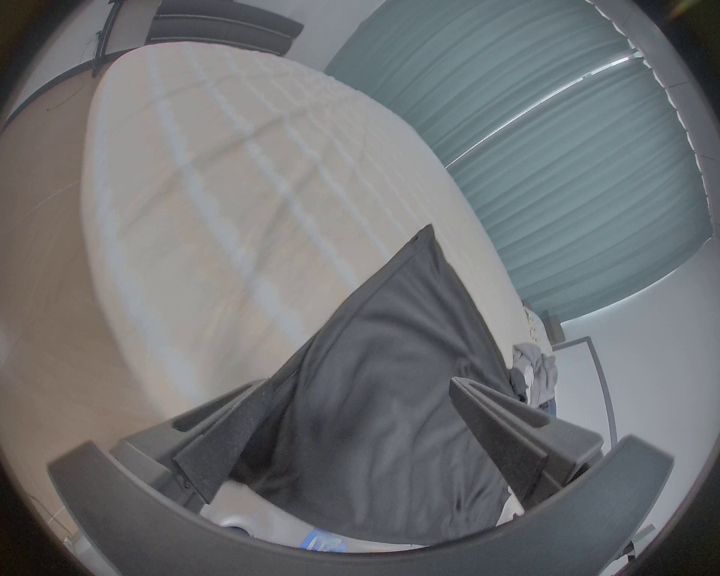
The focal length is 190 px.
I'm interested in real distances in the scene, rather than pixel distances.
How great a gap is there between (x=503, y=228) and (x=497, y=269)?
0.780m

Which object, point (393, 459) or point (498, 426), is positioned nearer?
point (498, 426)

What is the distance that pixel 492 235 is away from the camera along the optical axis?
1354mm

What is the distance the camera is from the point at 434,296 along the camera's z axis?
26.5 centimetres

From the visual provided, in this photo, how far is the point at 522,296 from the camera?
1426 mm

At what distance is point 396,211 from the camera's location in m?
0.305

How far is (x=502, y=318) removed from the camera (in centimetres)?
55.8

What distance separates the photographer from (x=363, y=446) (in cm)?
12.6

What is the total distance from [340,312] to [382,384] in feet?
0.244

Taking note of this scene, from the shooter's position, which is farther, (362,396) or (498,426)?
(362,396)

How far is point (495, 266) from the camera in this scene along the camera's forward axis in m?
0.796

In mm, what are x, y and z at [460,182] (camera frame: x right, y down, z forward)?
(795, -830, 1302)

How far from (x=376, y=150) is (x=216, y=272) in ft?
1.349

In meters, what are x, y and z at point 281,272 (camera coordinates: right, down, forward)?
(-0.059, -0.012, 0.141)

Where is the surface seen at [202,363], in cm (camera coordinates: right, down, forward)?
(-9.1, 4.3, 9.0)

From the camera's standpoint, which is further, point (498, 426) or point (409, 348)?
point (409, 348)

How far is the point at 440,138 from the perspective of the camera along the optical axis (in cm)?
121.1

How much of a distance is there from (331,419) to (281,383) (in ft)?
0.147

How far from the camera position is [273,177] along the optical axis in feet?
0.546

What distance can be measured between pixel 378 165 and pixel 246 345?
370 millimetres

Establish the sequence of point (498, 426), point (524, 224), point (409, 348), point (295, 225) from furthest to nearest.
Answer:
point (524, 224), point (409, 348), point (295, 225), point (498, 426)

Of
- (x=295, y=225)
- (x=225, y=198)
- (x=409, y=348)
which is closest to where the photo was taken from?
(x=225, y=198)

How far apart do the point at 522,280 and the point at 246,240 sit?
6.349 ft
